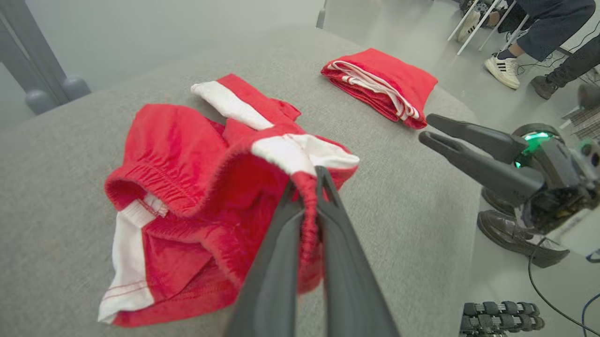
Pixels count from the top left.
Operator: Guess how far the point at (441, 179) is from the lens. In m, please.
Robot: I'd estimate 0.308 metres.
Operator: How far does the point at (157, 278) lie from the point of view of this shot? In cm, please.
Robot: It's 15.7 centimetres away.
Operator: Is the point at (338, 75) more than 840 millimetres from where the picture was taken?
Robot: no
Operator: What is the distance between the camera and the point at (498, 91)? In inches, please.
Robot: That's 59.8 inches.
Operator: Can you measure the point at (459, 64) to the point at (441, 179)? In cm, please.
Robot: Roughly 185.3 centimetres.
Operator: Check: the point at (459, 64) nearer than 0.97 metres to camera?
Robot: no
